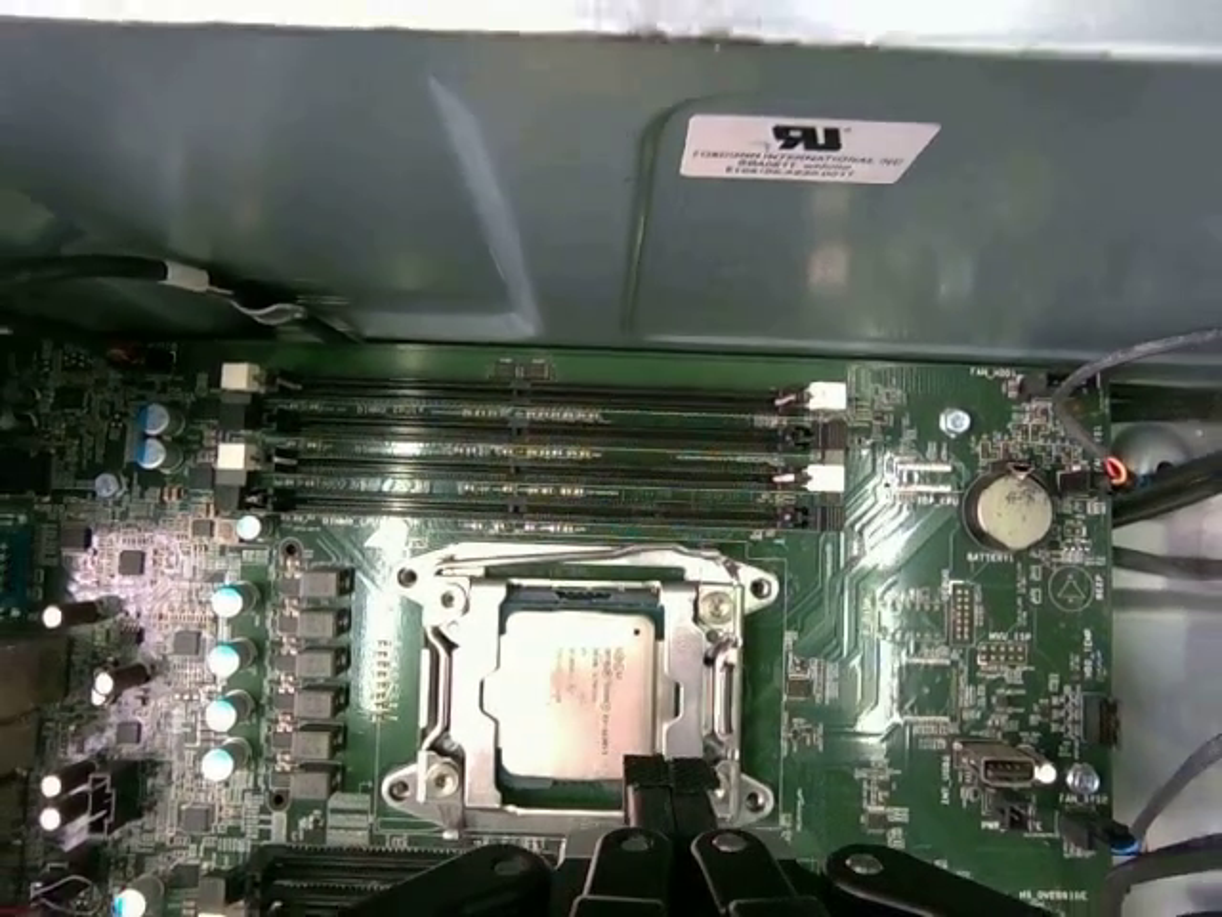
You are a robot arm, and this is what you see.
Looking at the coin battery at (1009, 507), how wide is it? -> It measures about 0.024 meters.
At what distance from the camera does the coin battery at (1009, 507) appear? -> 0.198 meters or so.
